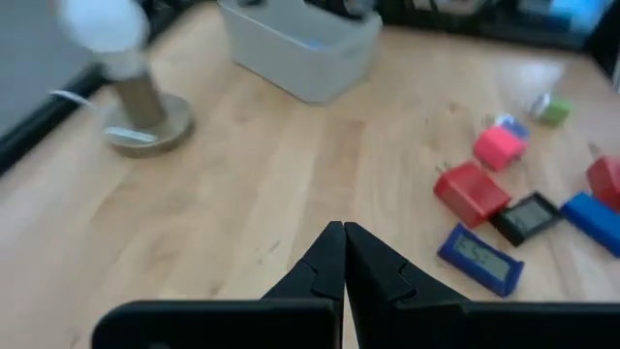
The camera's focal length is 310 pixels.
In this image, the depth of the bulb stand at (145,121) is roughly 13.5 inches.
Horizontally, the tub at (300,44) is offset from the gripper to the left.
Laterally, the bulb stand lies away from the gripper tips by 7.6 inches left.
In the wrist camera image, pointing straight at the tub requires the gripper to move up.
